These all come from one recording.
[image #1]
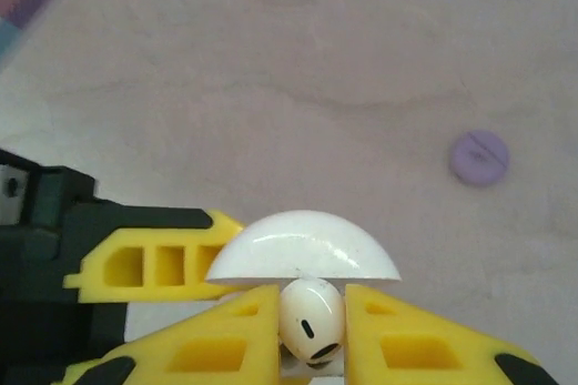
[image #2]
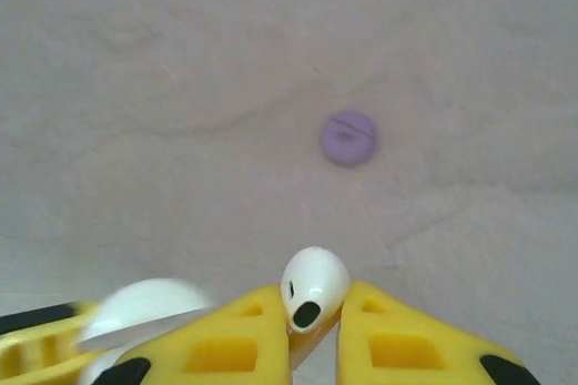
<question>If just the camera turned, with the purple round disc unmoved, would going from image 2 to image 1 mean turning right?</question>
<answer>No.</answer>
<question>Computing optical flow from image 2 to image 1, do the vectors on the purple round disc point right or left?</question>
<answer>Right.</answer>
